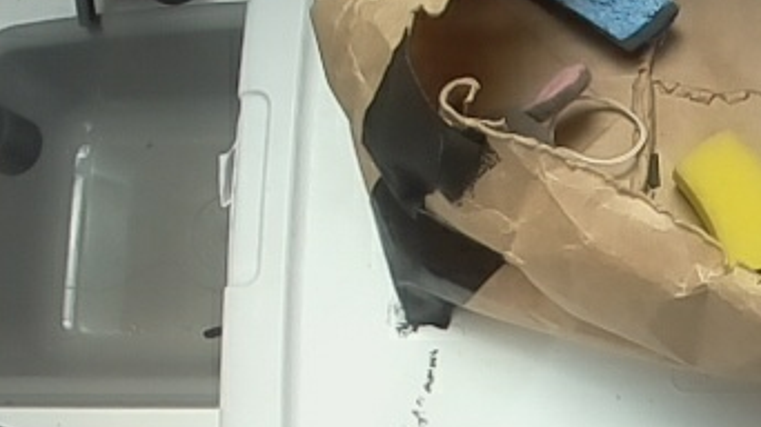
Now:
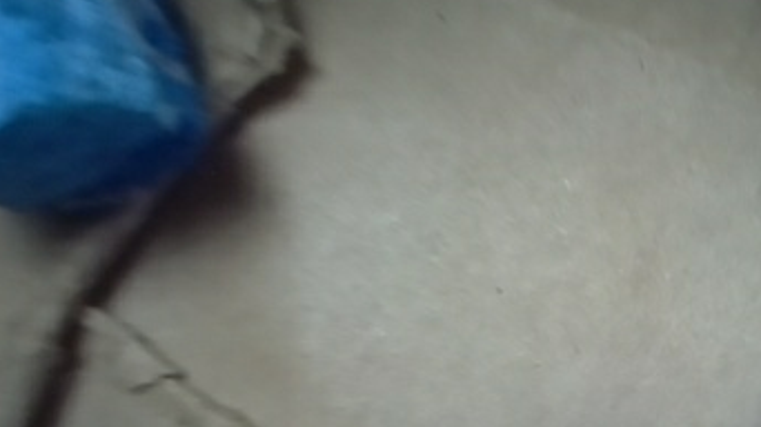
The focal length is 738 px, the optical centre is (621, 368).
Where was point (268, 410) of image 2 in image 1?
[704, 86]
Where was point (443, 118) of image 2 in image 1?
out of view
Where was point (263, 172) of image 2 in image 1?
[675, 29]
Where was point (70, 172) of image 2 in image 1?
[653, 29]
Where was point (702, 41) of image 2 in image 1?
out of view
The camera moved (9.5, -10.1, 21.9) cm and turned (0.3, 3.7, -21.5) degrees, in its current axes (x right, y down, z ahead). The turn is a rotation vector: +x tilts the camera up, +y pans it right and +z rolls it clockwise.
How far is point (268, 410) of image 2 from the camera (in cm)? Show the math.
Same point in image 1: (704, 86)
Lens distortion: small
With the camera's turn undone = (704, 86) rotated by (-0.3, -3.7, 21.5) degrees = (753, 134)
Disparity in x = 753 − 268 = 485 px
Pixels from centre = 753 − 621 = 132 px
Depth = (focal length × move right − pixels from centre × move ahead) ÷ disparity = (738 × 9.5 − 132 × 21.9) ÷ 485 = (7011 − 2890.8) ÷ 485 = 4120.2 ÷ 485 = 8.5 cm
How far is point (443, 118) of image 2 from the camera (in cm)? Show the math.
Same point in image 1: out of view, so can't triangulate
Depth ≈ 8.6 cm
